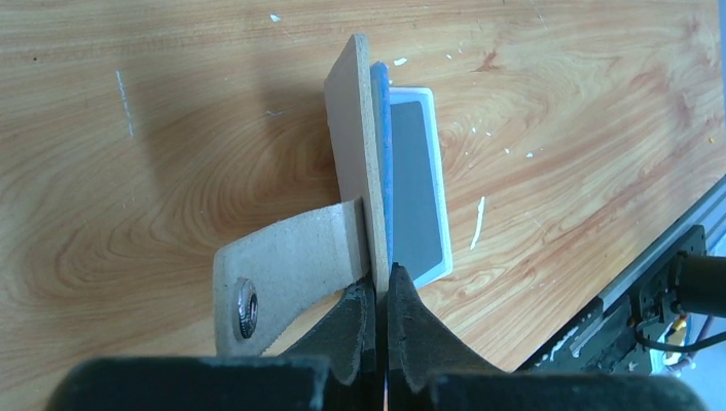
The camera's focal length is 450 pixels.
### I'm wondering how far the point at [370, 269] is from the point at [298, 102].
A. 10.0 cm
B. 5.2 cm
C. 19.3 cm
A

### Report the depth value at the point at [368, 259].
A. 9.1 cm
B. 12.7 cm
B

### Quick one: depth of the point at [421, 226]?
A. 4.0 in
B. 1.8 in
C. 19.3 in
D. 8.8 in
D

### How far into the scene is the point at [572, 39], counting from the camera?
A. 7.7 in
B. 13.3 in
B

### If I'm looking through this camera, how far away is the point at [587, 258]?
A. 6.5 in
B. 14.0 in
B

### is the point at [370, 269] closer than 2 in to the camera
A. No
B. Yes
A

